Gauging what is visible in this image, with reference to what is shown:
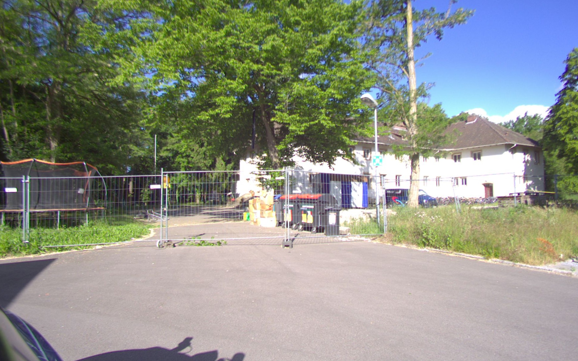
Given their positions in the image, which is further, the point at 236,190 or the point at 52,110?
the point at 236,190

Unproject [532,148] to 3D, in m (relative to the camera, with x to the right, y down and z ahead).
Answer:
(32.61, -4.23, 42.78)

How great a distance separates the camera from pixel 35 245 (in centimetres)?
786

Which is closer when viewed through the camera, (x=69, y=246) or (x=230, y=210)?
(x=69, y=246)

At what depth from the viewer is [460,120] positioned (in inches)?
2379

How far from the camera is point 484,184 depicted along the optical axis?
137 ft

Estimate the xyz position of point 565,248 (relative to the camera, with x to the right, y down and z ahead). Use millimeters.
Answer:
(6195, 1483, 7160)

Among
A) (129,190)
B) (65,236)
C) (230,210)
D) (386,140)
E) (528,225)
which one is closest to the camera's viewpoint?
(528,225)

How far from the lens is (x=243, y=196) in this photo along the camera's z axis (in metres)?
39.0

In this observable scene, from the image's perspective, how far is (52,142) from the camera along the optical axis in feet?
62.8

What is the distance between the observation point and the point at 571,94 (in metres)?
37.5

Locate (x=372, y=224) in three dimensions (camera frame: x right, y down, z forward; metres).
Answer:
(2.97, 1.52, 11.26)

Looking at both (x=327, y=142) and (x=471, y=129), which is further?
(x=471, y=129)

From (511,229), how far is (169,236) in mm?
10390

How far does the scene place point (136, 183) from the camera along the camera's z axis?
7779 cm

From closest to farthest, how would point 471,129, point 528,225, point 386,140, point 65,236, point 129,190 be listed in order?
point 528,225 < point 65,236 < point 386,140 < point 471,129 < point 129,190

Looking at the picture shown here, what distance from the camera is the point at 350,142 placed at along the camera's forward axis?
13746 millimetres

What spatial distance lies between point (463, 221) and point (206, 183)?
3637 cm

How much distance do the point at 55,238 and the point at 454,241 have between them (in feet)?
36.3

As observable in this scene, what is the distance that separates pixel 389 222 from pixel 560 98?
1571 inches

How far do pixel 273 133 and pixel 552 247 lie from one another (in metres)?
12.4

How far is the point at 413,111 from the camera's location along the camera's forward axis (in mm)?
19560

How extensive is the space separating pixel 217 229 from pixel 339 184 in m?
11.4
